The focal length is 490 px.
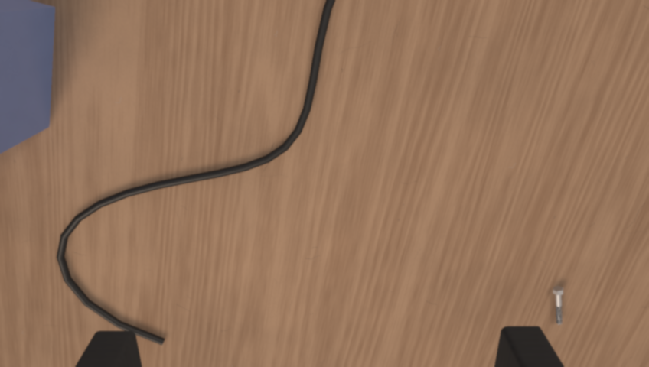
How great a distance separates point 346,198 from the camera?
9.29 inches

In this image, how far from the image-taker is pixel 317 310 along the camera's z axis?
26.0 centimetres

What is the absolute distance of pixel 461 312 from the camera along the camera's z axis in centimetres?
26.2

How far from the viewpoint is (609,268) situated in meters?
0.25

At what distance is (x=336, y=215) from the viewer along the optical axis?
0.24 metres

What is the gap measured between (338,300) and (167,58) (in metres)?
0.14

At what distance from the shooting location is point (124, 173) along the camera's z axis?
0.23 meters

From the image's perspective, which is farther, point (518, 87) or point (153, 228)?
point (153, 228)

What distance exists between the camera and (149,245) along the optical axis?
0.24 m

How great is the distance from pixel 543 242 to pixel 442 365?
0.291ft

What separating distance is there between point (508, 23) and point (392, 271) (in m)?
0.13

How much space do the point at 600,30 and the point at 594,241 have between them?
0.10 m

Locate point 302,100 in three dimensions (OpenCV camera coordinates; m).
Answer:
(-0.010, -0.037, 0.218)

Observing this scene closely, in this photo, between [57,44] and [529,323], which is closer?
[57,44]

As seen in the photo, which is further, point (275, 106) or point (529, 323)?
point (529, 323)

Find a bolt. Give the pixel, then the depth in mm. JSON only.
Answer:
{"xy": [558, 295], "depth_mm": 255}

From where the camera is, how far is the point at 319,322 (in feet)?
0.86

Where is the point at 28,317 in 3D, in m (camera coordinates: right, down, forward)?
(-0.155, 0.071, 0.259)
